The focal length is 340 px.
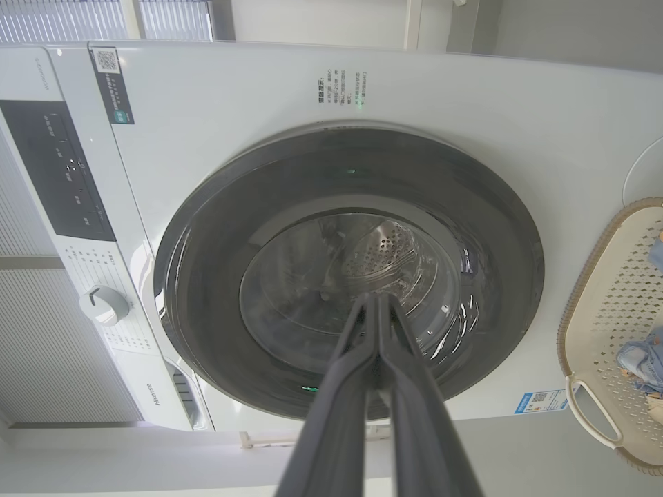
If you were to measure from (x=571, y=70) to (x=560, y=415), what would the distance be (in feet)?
2.271

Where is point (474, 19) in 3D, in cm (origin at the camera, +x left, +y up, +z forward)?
(-41.9, 67.8, 100.1)

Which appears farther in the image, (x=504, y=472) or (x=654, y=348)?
(x=504, y=472)

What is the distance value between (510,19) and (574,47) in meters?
0.339

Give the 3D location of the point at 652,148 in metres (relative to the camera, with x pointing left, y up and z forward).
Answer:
(-0.380, 0.122, 0.365)

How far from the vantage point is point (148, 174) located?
1.271 feet

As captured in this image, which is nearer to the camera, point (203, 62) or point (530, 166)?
point (203, 62)

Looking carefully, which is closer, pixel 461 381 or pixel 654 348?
pixel 654 348

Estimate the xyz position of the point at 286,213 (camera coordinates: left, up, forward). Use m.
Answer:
(0.048, 0.037, 0.376)

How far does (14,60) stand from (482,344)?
611 millimetres

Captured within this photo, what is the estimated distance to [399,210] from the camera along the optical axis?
37.4 cm

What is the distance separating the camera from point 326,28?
3.892ft

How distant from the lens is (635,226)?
0.386 m

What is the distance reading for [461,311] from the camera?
18.17 inches

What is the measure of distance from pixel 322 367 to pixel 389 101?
1.314 feet

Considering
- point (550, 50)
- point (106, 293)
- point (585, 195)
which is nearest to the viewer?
point (585, 195)

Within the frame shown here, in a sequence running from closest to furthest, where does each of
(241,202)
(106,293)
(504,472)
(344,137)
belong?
(344,137) → (241,202) → (106,293) → (504,472)

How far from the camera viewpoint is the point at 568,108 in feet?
1.137

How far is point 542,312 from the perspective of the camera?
0.484 metres

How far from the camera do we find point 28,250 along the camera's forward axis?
2.046ft

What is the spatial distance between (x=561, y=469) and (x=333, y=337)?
615mm

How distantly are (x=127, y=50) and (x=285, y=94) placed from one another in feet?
0.468

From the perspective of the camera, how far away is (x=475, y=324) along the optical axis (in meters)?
0.454
